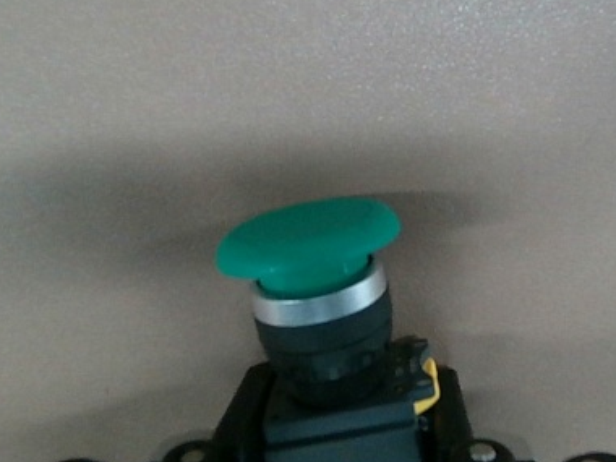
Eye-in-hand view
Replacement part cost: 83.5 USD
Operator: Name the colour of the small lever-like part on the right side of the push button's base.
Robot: It is yellow.
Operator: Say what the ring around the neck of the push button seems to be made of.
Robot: Shiny metal, or metal-look plastic
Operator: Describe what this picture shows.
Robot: A push button with a green mushroom-shaped head, a silver ring and a dark body sits at the gripper in front of a plain greyish-beige surface.
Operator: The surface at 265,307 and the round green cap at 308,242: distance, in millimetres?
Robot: ~16 mm
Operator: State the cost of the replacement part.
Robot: 83.5 USD
